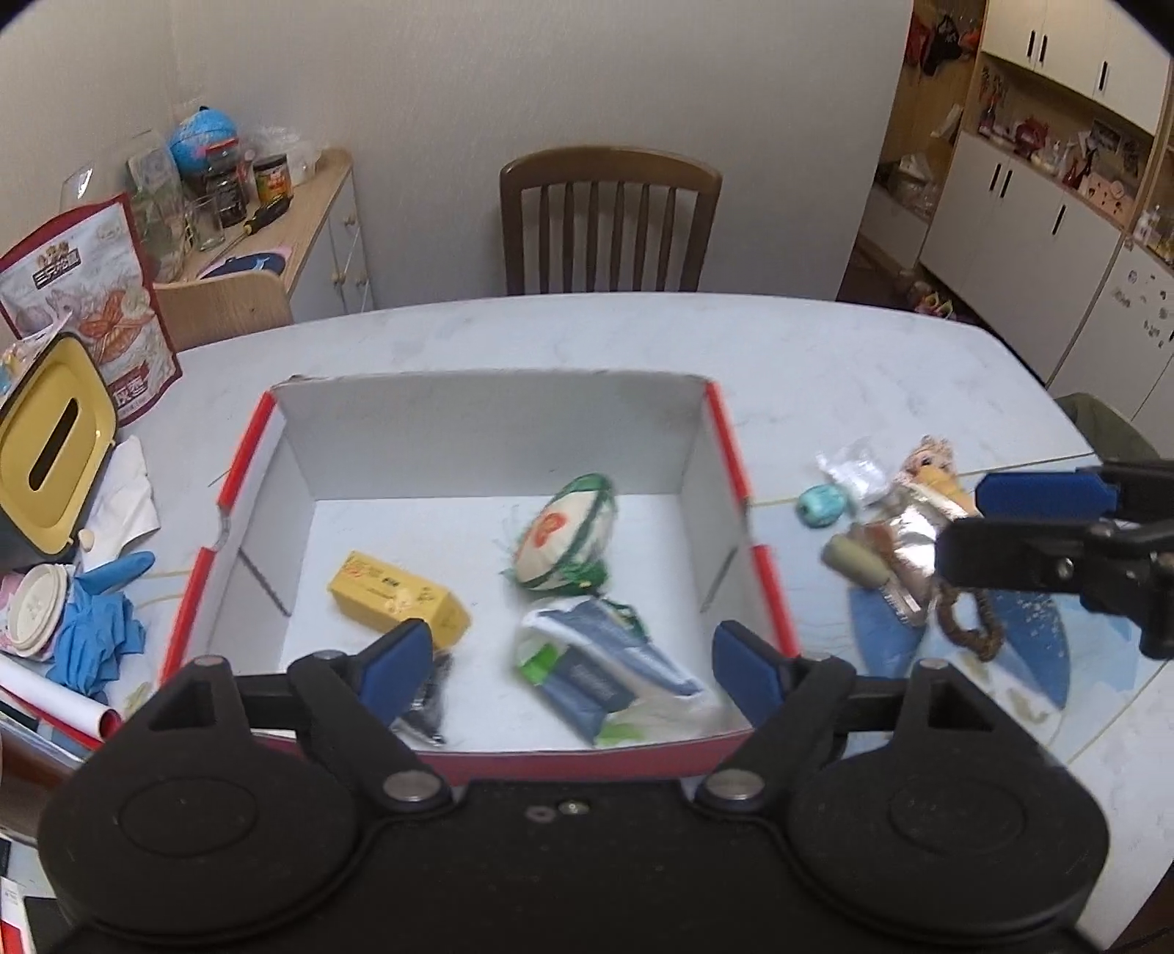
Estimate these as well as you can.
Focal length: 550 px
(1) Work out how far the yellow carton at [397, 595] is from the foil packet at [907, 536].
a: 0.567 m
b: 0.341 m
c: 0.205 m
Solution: b
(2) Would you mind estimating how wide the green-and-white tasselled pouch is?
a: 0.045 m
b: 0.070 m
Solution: a
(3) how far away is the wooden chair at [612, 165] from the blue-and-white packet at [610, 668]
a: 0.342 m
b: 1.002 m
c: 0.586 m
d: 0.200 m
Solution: b
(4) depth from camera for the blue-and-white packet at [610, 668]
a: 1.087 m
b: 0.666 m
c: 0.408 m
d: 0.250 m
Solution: d
